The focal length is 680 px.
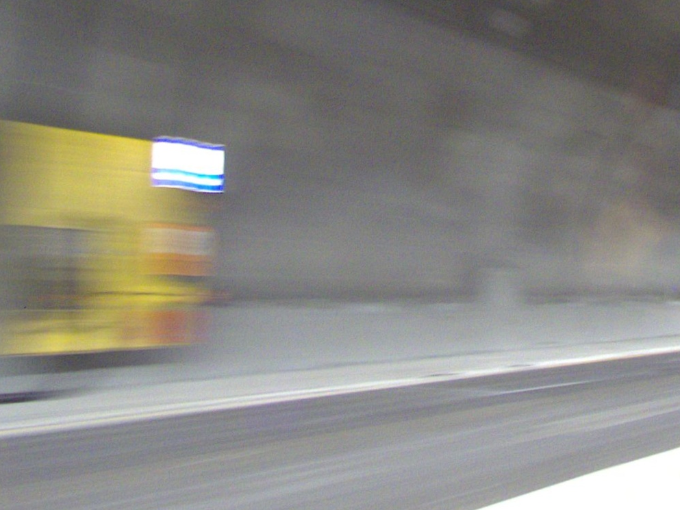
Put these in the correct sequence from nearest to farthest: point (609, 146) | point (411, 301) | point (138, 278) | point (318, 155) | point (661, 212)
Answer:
point (138, 278) → point (318, 155) → point (411, 301) → point (609, 146) → point (661, 212)

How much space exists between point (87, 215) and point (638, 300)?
14.0 m

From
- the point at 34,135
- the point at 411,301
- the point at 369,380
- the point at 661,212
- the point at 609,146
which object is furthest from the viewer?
the point at 661,212

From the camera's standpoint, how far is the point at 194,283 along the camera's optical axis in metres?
9.95

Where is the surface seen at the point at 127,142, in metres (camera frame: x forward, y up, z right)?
(8.63, 1.33, -2.59)

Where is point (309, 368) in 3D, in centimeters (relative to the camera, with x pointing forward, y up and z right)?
(1055, -170, -45)

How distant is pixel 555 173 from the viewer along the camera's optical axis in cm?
1452

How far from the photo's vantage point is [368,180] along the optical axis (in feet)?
38.4

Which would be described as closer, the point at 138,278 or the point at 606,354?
the point at 138,278

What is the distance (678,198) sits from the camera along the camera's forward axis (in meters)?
17.9

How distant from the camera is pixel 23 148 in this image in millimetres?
7918

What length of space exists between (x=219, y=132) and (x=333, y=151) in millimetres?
2001

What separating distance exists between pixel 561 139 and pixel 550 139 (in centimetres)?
39

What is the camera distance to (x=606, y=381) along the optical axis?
9.98 meters

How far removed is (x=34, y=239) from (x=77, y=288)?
2.31 ft

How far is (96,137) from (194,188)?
4.08 ft

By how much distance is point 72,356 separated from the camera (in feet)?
28.8

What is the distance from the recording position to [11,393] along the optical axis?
774 cm

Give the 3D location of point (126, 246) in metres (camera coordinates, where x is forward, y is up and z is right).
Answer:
(8.64, 0.10, -2.62)

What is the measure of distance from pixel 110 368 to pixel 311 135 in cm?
446

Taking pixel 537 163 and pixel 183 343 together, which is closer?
pixel 183 343

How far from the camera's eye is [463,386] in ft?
31.4

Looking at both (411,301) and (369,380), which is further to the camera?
(411,301)
